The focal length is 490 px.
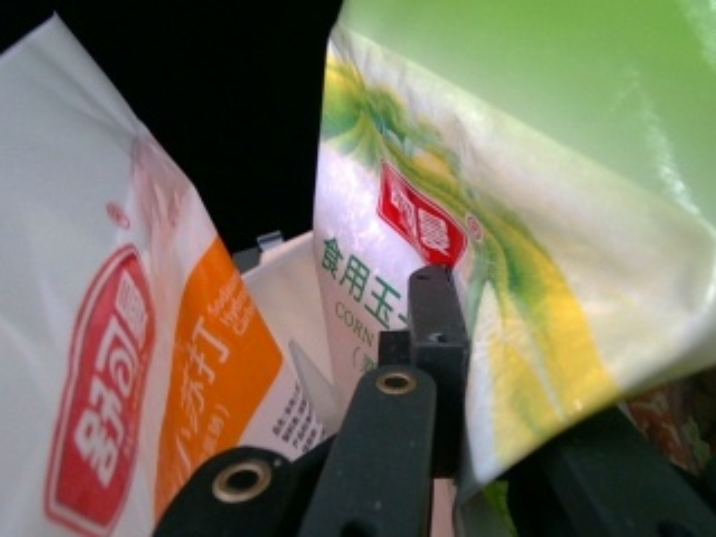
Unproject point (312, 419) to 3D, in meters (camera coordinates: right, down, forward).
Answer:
(-0.013, 0.045, 0.148)

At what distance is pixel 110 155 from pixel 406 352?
76mm

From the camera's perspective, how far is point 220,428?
12.8cm

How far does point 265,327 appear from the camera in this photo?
14.6cm

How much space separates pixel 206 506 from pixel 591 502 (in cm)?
4.1

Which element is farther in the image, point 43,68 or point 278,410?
point 278,410

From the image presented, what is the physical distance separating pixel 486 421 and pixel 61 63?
10.9cm

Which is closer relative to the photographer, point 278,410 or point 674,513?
point 674,513

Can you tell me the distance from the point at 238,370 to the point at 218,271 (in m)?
0.027

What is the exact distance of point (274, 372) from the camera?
0.142 m

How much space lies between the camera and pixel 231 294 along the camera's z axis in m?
0.139

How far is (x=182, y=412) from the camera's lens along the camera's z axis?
11.8 cm

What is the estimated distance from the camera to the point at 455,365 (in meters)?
0.079

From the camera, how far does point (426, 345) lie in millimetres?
80

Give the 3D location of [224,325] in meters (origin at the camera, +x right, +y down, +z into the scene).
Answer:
(-0.035, 0.015, 0.134)

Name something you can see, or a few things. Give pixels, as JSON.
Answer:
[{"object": "green pouch", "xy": [509, 278]}]

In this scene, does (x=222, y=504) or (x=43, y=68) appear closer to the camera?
(x=222, y=504)

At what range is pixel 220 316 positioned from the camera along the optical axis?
0.134 meters
